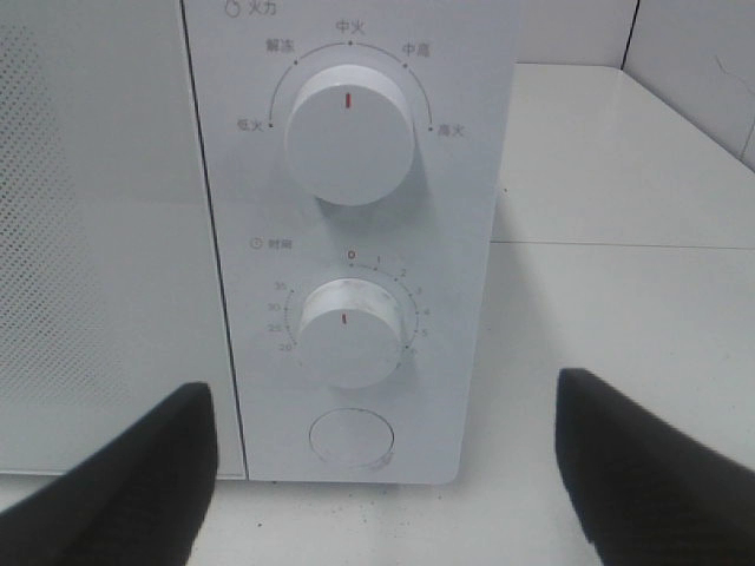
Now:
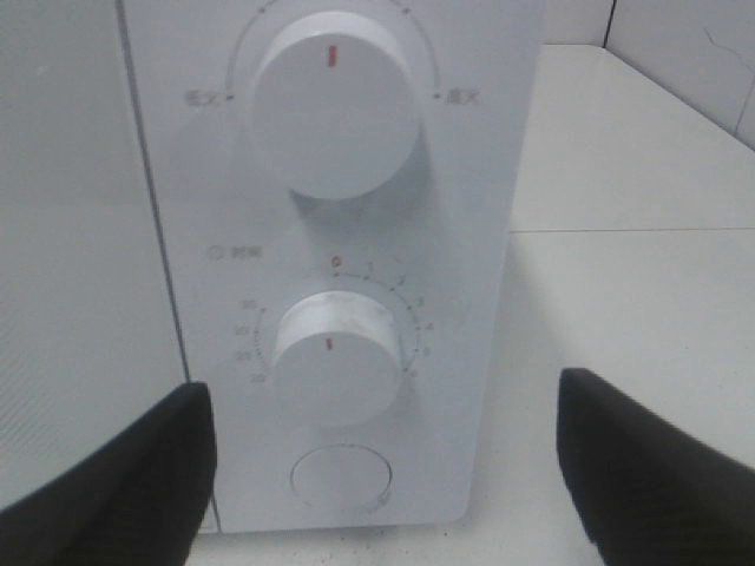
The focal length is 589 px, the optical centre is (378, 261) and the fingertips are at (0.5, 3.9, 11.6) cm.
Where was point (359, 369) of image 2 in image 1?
[368, 342]
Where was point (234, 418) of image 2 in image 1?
[265, 380]
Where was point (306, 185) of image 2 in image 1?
[327, 194]
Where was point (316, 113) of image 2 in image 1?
[336, 142]
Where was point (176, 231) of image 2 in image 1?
[225, 226]
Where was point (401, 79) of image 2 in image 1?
[400, 118]
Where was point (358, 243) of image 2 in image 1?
[369, 241]
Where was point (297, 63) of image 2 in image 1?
[322, 104]
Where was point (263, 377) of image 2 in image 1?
[290, 346]
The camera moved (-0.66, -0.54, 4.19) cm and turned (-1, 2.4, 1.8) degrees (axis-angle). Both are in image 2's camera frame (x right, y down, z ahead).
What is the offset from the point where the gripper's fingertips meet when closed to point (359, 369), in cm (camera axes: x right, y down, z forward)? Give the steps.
In image 1: (368, 342)
Lens distortion: small
Corrected for the turn = (368, 342) rotated by (1, -2.4, -1.8) degrees = (346, 332)
Disparity in y = 332 - 369 = -37 px
Pixels from centre = 332 - 261 = 71 px
Depth = (focal length * move down - pixels from centre * move ahead) / disparity = (589 * (-0.54) - 71 * 4.19) / (-37) = (-318.06 - 297.49) / (-37) = -615.55 / (-37) = 16.6 cm
Right of the camera = (x - centre x) * depth / focal length = (359 - 378) * 16.6 / 589 = -0.5 cm
Down from the camera = (y - centre y) * depth / focal length = (369 - 261) * 16.6 / 589 = 3.0 cm
From the fingertips = (right, down, depth) - fingertips = (-0.5, 3.0, 16.6) - (0.5, 3.9, 11.6) = (-1.0, -0.9, 5.0) cm
If I closed now, would that point be between the fingertips? no
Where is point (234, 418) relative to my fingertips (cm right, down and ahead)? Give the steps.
In image 1: (265, 380)
Lens distortion: small
Corrected for the turn = (265, 380) rotated by (1, -2.4, -1.8) degrees = (243, 374)
Disparity in y = 374 - 418 = -44 px
Pixels from centre = 374 - 261 = 113 px
Depth = (focal length * move down - pixels from centre * move ahead) / disparity = (589 * (-0.54) - 113 * 4.19) / (-44) = (-318.06 - 473.47) / (-44) = -791.53 / (-44) = 18.0 cm
Right of the camera = (x - centre x) * depth / focal length = (234 - 378) * 18.0 / 589 = -4.4 cm
Down from the camera = (y - centre y) * depth / focal length = (418 - 261) * 18.0 / 589 = 4.8 cm
From the fingertips = (right, down, depth) - fingertips = (-4.4, 4.8, 18.0) - (0.5, 3.9, 11.6) = (-4.9, 0.9, 6.4) cm
If I closed now, would that point be between the fingertips? no
